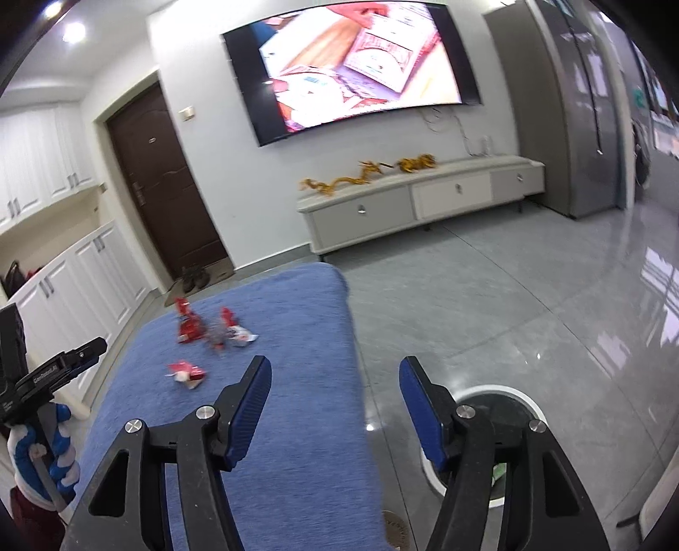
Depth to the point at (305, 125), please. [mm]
1276mm
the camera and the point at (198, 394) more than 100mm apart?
Yes
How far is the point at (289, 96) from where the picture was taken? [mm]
1161mm
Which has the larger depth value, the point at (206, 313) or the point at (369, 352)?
The point at (369, 352)
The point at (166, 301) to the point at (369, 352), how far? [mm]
1960mm
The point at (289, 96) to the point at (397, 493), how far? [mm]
1815mm
